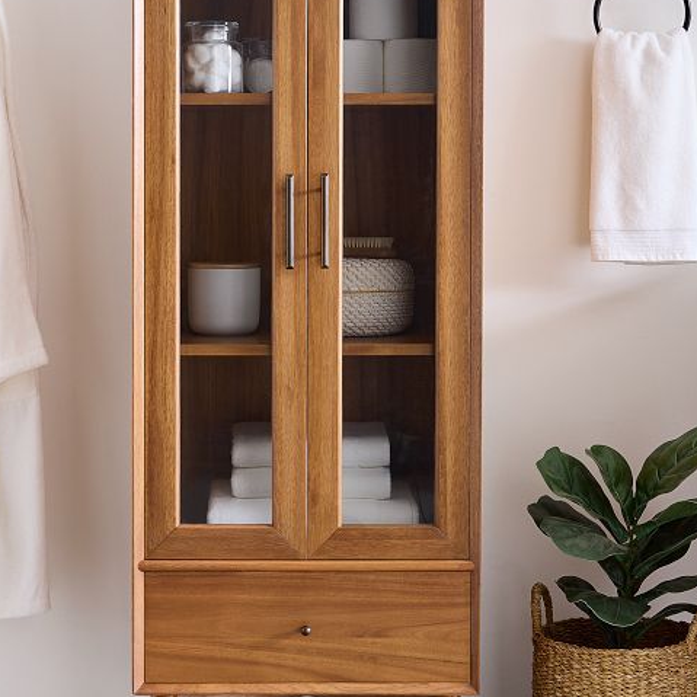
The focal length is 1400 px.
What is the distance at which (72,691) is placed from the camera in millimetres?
2781

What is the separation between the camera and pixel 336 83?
2314mm

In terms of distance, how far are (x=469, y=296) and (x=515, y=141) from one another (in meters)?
0.49

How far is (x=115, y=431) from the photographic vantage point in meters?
2.75

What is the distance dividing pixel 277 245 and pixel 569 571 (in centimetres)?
93

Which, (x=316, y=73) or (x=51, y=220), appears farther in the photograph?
(x=51, y=220)

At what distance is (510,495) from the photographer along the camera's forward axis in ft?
9.02

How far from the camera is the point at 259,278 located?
236 centimetres

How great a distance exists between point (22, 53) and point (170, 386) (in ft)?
2.55

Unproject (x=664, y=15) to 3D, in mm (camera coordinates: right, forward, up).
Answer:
(607, 2670, 640)

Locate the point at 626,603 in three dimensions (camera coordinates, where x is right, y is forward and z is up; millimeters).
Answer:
(484, 2417, -444)

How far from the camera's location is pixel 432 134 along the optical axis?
91.5 inches

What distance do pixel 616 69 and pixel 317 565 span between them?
1.07 meters

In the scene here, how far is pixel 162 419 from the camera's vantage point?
2.36 metres

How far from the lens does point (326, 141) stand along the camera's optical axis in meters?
2.32

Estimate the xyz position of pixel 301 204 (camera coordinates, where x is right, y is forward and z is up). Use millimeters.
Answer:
(-78, 2332, 240)

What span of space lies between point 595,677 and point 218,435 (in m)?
0.77

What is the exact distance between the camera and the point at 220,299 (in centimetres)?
237

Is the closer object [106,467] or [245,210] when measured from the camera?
[245,210]

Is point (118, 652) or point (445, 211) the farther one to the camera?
point (118, 652)

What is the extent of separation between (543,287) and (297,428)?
0.65m
